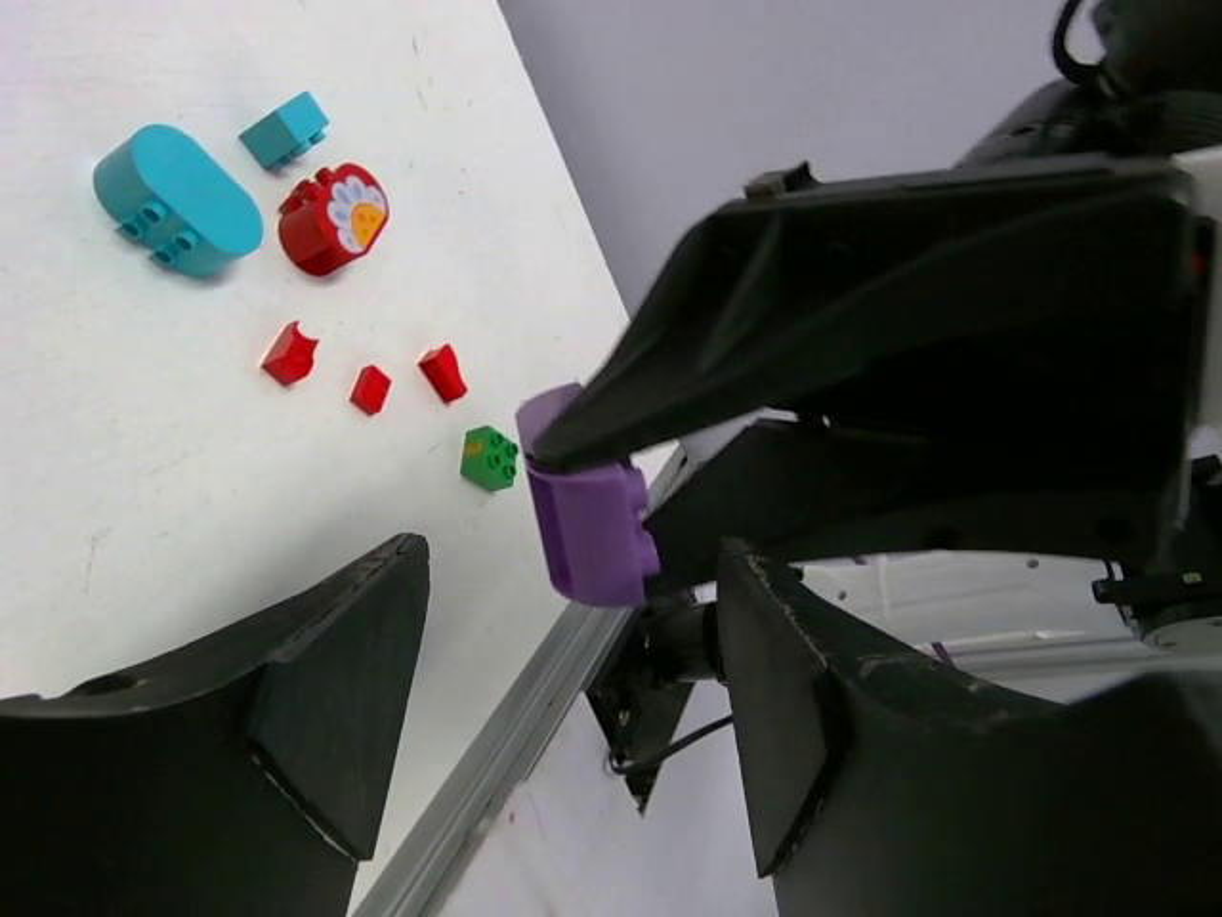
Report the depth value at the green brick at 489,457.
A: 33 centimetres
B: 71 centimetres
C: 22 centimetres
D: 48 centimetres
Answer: D
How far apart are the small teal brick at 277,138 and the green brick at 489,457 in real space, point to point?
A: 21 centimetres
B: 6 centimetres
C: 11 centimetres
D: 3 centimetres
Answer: A
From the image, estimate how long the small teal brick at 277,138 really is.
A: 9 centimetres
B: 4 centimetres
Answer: B
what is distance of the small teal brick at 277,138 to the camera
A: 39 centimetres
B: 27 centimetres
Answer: A
